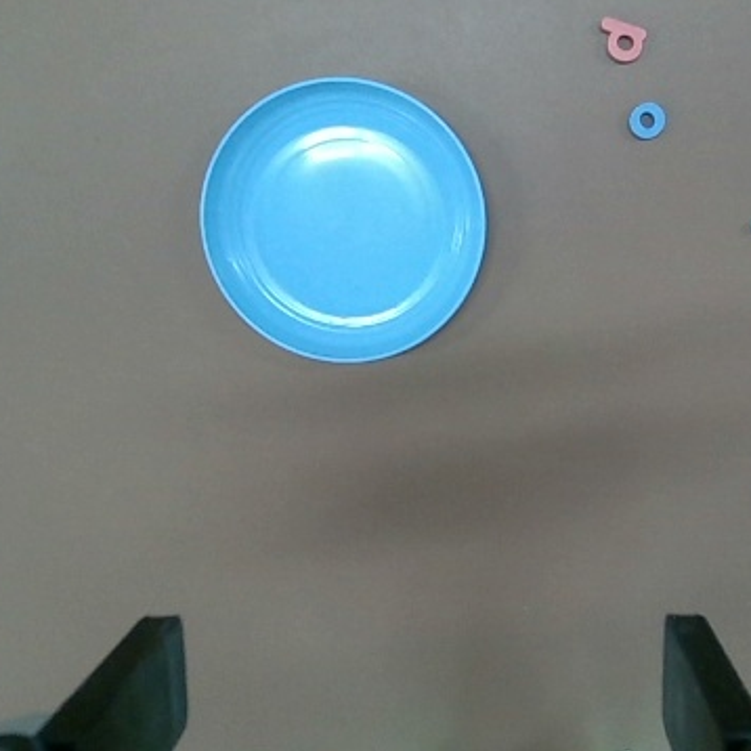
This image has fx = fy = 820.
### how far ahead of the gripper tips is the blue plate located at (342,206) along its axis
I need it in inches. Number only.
16.7

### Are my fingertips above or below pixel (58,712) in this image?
above

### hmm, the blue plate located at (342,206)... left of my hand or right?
left

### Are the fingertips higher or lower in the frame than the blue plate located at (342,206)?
lower

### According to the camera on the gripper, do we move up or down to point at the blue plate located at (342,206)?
up

